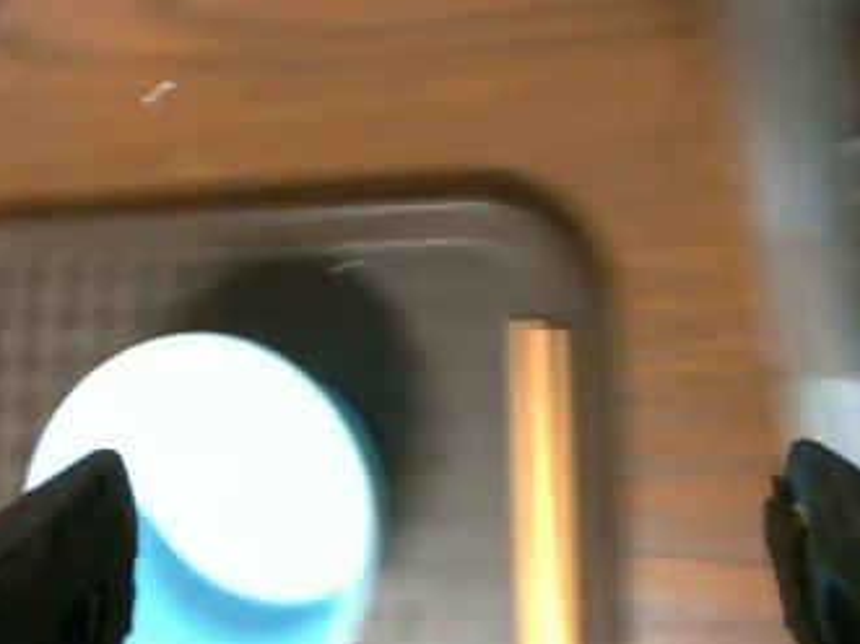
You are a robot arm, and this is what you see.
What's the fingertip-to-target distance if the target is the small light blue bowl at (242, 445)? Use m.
About 0.212 meters.

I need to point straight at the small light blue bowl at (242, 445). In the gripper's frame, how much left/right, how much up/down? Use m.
Left by 0.069 meters, then down by 0.123 meters.

